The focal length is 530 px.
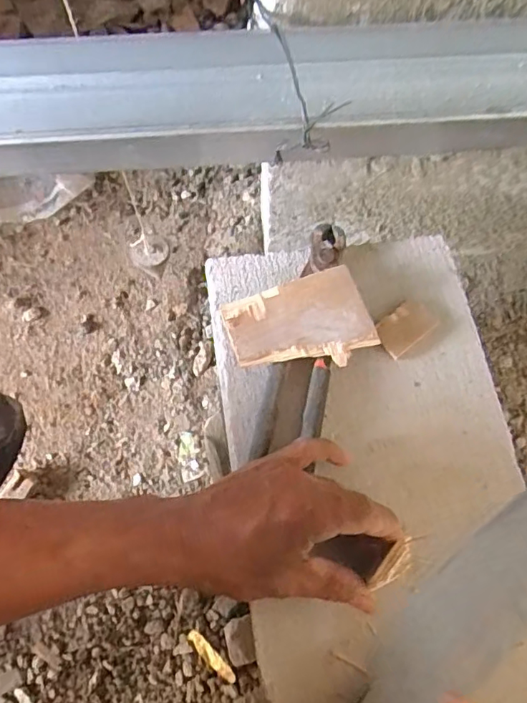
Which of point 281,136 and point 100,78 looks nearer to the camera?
point 281,136

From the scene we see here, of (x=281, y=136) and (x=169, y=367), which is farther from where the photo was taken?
(x=169, y=367)

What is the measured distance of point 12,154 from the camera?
0.310 m

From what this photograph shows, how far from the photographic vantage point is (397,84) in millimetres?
356

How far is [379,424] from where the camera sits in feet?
1.241

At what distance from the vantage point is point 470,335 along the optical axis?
1.322 ft

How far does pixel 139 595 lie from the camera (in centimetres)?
53.9

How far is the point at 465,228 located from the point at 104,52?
41.3 centimetres

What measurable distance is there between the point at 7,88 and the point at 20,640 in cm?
49.7

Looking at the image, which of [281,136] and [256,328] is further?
[256,328]

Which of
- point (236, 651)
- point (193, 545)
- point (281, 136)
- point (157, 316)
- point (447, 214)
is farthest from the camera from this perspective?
point (157, 316)

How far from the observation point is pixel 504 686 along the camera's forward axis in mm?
324

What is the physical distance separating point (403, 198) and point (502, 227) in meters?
0.141

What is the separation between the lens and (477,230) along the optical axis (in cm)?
59.2

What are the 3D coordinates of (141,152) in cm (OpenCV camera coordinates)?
(-7.3, -11.9, 31.8)

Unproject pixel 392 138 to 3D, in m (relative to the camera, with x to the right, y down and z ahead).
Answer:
(0.078, -0.130, 0.324)

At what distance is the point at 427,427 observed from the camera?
1.243ft

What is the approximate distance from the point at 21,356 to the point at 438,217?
495 millimetres

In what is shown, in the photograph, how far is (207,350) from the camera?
2.044ft

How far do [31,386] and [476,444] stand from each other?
0.478m

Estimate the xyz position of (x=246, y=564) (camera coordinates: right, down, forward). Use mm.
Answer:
(-9, 112, 279)

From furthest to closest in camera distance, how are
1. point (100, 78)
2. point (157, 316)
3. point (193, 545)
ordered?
point (157, 316) > point (100, 78) > point (193, 545)

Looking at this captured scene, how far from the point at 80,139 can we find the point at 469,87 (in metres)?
0.256
